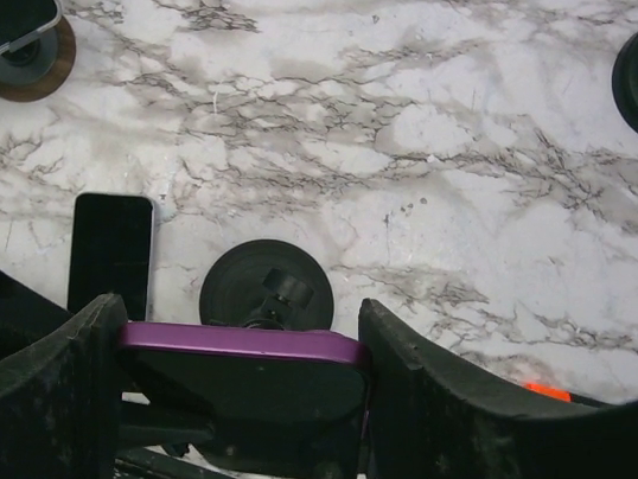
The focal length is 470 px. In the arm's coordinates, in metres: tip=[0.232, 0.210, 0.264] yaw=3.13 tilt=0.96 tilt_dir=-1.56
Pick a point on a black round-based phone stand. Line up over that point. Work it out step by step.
Black round-based phone stand: pixel (254, 276)
Spot straight below the gripper: (270, 299)
Error right in the picture ~ -0.012 m
Error up in the picture ~ 0.019 m
Picture right, in the arm's axes = (cos(yaw), sin(yaw)) = (cos(3.13), sin(3.13)) = (-1.000, 0.012)
Picture up, in the arm's axes = (-sin(yaw), cos(yaw)) = (-0.012, -1.000)
Move = error right * picture right + error up * picture up = -0.012 * (-1.000, 0.012) + 0.019 * (-0.012, -1.000) = (0.012, -0.019) m
Target = tip + move = (0.232, 0.210) + (0.012, -0.019) = (0.244, 0.191) m
Length of the move = sqrt(0.012**2 + (-0.019)**2) = 0.022 m
Lined up to begin with (within 0.02 m)? 0.022 >= 0.02, so no
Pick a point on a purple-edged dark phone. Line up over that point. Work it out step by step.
Purple-edged dark phone: pixel (282, 395)
Spot straight below the gripper: (270, 299)
Error right in the picture ~ 0.011 m
Error up in the picture ~ -0.023 m
Picture right, in the arm's axes = (cos(yaw), sin(yaw)) = (cos(3.13), sin(3.13)) = (-1.000, 0.012)
Picture up, in the arm's axes = (-sin(yaw), cos(yaw)) = (-0.012, -1.000)
Move = error right * picture right + error up * picture up = 0.011 * (-1.000, 0.012) + (-0.023) * (-0.012, -1.000) = (-0.011, 0.023) m
Target = tip + move = (0.232, 0.210) + (-0.011, 0.023) = (0.221, 0.233) m
Length of the move = sqrt((-0.011)**2 + 0.023**2) = 0.025 m
Lined up to begin with (within 0.02 m)? 0.025 >= 0.02, so no
